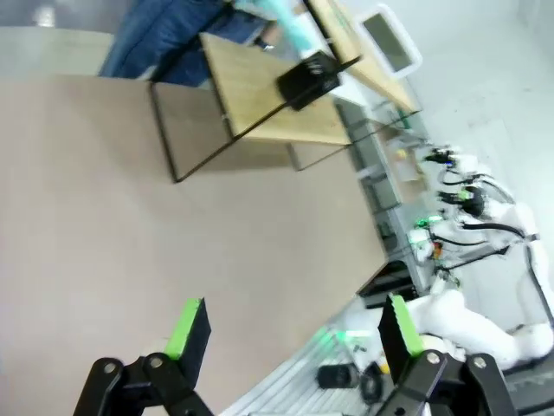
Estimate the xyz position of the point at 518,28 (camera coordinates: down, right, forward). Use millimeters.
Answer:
(-2057, 2678, 2291)

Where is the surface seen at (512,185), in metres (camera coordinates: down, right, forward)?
(-0.303, 2.652, 2.840)

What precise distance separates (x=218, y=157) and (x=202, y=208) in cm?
12.9

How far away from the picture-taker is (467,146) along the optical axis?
3.122 m

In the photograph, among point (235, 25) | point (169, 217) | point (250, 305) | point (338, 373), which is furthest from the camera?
point (338, 373)

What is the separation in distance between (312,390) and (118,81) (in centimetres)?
90.8

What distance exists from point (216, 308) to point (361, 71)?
1.390 feet

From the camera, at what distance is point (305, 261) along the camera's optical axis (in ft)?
2.424

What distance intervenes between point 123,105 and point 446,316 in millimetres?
953

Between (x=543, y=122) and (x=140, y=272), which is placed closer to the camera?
(x=140, y=272)

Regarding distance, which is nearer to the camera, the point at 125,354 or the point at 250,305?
the point at 125,354

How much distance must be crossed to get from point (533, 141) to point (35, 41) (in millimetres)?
4416

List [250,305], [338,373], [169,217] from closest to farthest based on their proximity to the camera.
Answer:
1. [169,217]
2. [250,305]
3. [338,373]

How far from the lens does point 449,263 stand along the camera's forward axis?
2442mm

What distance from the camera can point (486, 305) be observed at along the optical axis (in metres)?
3.197

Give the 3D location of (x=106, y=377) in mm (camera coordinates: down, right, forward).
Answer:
(53, -55, 81)

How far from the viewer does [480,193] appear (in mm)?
853

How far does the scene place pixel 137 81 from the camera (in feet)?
1.702

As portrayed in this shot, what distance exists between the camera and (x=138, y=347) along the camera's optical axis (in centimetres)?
38.0

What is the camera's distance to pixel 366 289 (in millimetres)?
2547

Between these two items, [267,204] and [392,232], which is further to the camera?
[392,232]

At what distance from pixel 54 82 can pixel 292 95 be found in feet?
1.387

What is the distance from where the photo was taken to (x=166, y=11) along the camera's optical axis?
685mm
